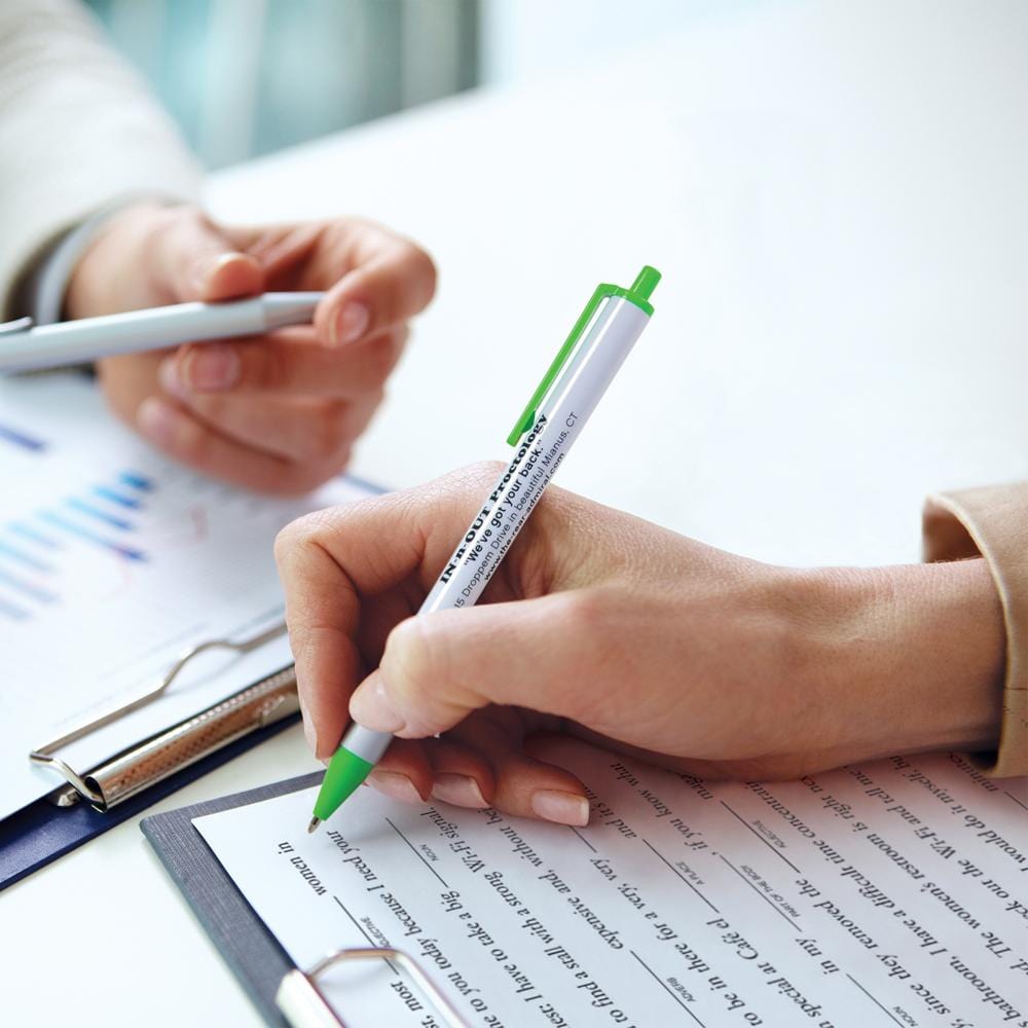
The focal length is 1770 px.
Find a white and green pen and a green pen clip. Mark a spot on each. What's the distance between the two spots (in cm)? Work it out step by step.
White and green pen: pixel (517, 487), depth ~ 36.4 cm
Green pen clip: pixel (577, 334), depth ~ 37.1 cm
Difference in the image plane ~ 3.5 cm
Depth difference = 37.1 - 36.4 = 0.7 cm
Straight-line distance = sqrt(difference in the image plane**2 + depth difference**2) = sqrt(3.5**2 + 0.7**2) = 3.6 cm
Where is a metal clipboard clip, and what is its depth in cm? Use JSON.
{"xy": [175, 737], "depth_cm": 38.8}
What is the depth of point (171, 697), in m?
0.406
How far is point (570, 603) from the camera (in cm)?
34.3
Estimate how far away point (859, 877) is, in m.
0.352
